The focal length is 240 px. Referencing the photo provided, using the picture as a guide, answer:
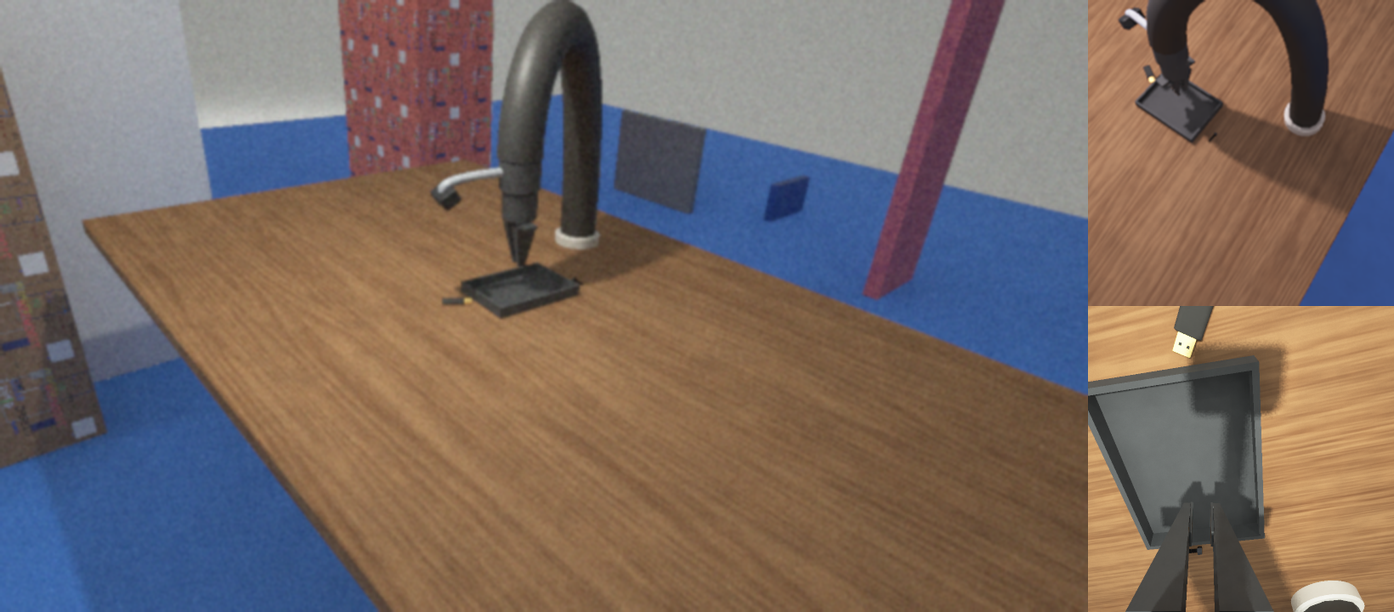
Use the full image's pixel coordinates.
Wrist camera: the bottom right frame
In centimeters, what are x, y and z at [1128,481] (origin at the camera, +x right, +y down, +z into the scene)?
(-9.8, 2.0, 19.5)

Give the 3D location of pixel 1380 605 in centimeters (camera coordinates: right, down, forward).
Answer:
(19.8, 21.2, 37.7)

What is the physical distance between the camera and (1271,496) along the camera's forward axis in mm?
234

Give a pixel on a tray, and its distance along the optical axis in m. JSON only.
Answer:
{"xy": [1183, 444], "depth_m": 0.187}

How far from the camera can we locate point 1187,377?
0.14 metres

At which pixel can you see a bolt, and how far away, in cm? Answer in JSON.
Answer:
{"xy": [1198, 550], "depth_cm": 25.9}

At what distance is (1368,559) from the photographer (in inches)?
12.10

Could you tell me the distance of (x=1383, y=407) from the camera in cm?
19.5

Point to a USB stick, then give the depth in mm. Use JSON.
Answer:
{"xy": [1190, 327], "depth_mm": 139}

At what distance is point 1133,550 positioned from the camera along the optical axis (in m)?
0.26

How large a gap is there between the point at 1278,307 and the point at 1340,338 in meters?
0.04

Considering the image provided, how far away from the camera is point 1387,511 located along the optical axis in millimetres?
262

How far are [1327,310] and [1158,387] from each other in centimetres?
11.6

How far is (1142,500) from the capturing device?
0.21 meters

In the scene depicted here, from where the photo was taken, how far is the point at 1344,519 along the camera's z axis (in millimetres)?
262

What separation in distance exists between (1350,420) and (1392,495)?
10.2 centimetres

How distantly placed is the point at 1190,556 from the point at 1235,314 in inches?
9.64
